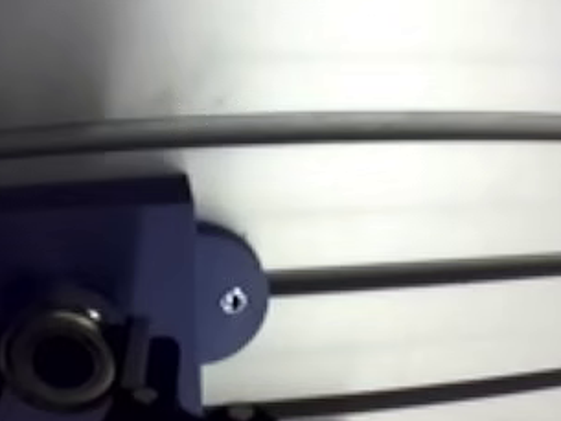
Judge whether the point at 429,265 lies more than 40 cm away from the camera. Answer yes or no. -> No
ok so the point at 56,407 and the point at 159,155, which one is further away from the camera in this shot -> The point at 159,155 lies farther out.
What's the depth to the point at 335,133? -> Estimated at 21.4 cm.
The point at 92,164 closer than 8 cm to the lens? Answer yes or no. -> No
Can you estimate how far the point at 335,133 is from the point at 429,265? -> ~5.8 cm
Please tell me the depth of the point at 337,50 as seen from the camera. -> Somewhere near 20.0 cm.
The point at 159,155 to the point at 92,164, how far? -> Straight line: 1.9 cm.
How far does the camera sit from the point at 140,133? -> It's 20.3 cm away.
